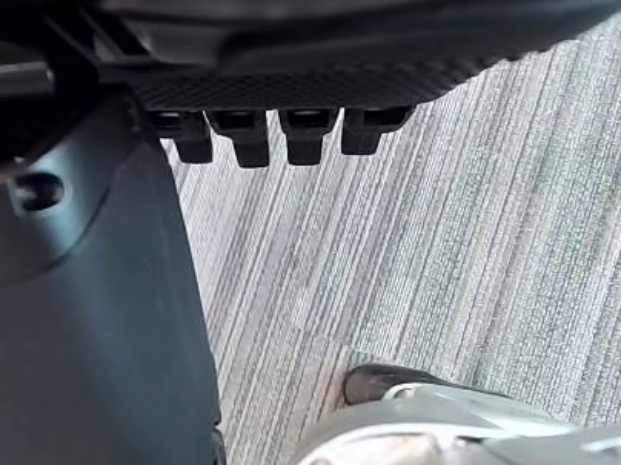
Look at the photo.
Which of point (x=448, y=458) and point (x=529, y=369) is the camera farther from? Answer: point (x=529, y=369)
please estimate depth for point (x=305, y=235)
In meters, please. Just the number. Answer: 0.557
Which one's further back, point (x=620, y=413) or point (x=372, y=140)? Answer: point (x=620, y=413)
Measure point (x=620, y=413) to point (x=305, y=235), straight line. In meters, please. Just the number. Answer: 0.364
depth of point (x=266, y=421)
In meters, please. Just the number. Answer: 0.542
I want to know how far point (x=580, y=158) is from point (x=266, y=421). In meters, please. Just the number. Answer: 0.449
